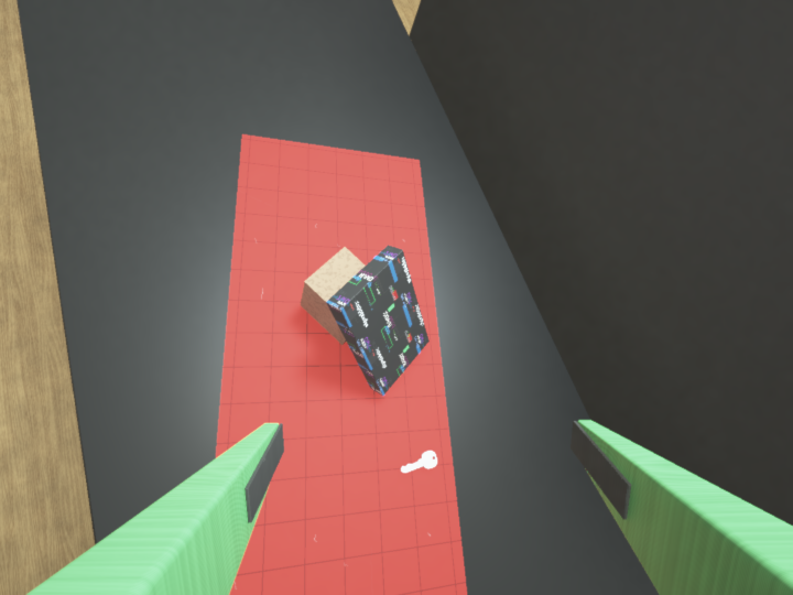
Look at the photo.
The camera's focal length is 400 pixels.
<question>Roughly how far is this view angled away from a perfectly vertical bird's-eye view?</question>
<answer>27 degrees.</answer>
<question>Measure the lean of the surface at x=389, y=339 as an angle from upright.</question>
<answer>39 degrees.</answer>
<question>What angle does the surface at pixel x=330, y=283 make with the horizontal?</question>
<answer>0 degrees.</answer>
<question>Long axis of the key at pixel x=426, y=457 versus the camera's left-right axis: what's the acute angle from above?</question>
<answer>18 degrees.</answer>
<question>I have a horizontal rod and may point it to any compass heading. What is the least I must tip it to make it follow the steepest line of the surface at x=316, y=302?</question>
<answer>90 degrees.</answer>
